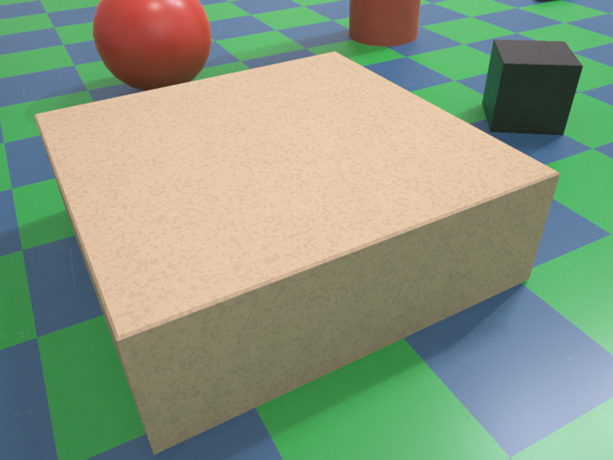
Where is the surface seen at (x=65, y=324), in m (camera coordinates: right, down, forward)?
(-0.092, 0.036, 0.208)

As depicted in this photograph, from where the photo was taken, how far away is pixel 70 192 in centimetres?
18.8

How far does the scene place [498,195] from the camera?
0.598 ft

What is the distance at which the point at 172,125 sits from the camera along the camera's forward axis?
0.229 metres

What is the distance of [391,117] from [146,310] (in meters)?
0.136

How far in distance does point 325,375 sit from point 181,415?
5.1cm

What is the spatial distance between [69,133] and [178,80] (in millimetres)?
158

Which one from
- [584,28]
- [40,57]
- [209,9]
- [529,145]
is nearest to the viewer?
[529,145]

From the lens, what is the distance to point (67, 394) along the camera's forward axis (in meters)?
0.183

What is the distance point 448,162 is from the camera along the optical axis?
0.654 feet

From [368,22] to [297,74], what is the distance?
211 millimetres

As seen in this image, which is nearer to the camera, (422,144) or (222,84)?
(422,144)

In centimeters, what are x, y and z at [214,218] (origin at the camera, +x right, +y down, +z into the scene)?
(-2.9, -0.4, 17.4)

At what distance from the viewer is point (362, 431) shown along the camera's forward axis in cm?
16.9

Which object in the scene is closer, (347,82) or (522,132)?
(347,82)

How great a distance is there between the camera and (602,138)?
0.321 meters

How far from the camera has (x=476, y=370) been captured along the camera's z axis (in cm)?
18.7
